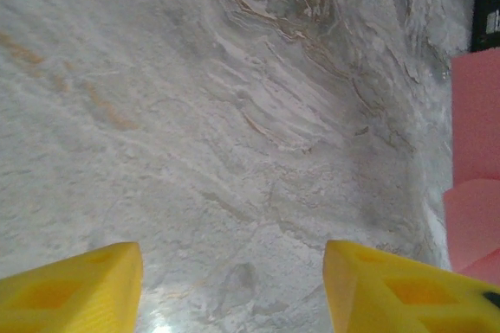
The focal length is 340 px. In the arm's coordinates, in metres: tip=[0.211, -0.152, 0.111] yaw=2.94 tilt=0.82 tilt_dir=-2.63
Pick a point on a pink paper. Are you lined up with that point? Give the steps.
Pink paper: pixel (475, 150)
Going straight down, the gripper lands at: (106, 210)
Error right in the picture ~ 0.255 m
Error up in the picture ~ 0.031 m
Picture right, in the arm's axes = (cos(yaw), sin(yaw)) = (cos(2.94), sin(2.94)) = (-0.980, 0.200)
Picture up, in the arm's axes = (-sin(yaw), cos(yaw)) = (-0.200, -0.980)
Move = error right * picture right + error up * picture up = 0.255 * (-0.980, 0.200) + 0.031 * (-0.200, -0.980) = (-0.256, 0.021) m
Goal = tip + move = (0.211, -0.152) + (-0.256, 0.021) = (-0.045, -0.131) m
Length of the move = sqrt((-0.256)**2 + 0.021**2) = 0.257 m
Lined up (within 0.02 m)? 0.257 >= 0.02, so no
